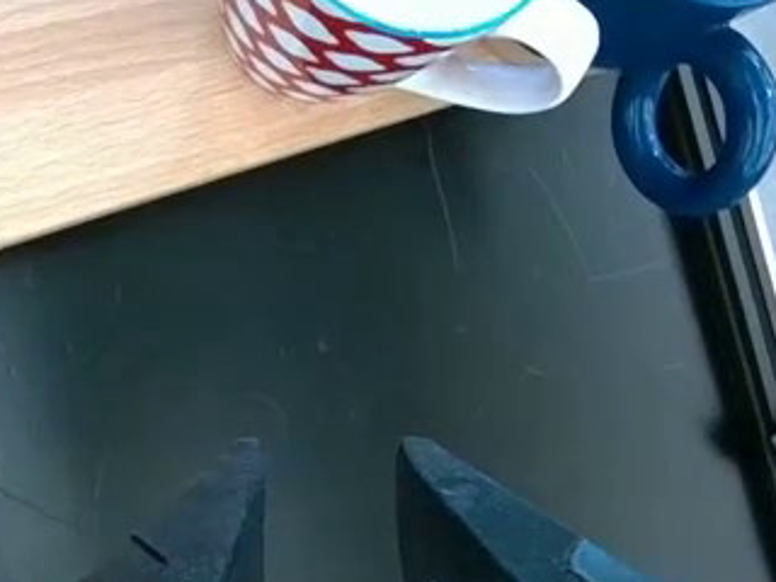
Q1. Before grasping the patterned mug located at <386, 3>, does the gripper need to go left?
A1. No

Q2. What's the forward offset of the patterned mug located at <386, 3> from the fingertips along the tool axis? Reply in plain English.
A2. The forward offset of the patterned mug located at <386, 3> from the gripper's fingertips along the tool axis is 11.1 centimeters.

